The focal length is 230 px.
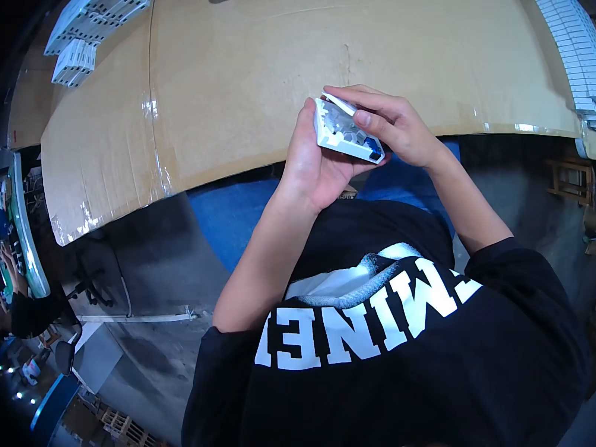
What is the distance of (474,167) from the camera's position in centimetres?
104.3

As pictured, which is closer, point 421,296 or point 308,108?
point 421,296

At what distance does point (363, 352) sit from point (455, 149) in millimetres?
437

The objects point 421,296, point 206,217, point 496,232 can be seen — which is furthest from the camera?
point 206,217

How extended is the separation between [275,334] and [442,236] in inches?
13.04

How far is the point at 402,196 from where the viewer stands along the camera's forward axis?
37.7 cm

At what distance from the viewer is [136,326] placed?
4.605 feet

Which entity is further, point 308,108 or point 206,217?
point 206,217

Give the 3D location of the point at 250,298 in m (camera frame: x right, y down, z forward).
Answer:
(-0.065, 0.100, 0.294)

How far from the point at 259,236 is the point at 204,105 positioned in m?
0.247

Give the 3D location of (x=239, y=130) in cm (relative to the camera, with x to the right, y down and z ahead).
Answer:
(-9.5, -14.7, 33.7)

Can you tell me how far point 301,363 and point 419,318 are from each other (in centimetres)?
14.4

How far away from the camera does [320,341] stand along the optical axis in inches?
10.08

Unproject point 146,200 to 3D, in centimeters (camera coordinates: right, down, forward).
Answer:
(-30.0, -4.6, 37.8)

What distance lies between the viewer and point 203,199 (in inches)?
16.88

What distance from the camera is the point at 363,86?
25.2 cm

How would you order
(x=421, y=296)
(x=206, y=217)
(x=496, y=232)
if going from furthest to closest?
(x=206, y=217), (x=496, y=232), (x=421, y=296)

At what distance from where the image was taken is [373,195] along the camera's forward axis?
420 millimetres

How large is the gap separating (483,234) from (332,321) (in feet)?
0.847

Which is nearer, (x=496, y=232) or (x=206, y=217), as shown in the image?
(x=496, y=232)

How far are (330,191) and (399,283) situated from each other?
0.144 metres

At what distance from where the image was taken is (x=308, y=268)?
0.354 metres

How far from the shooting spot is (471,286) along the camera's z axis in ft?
0.669
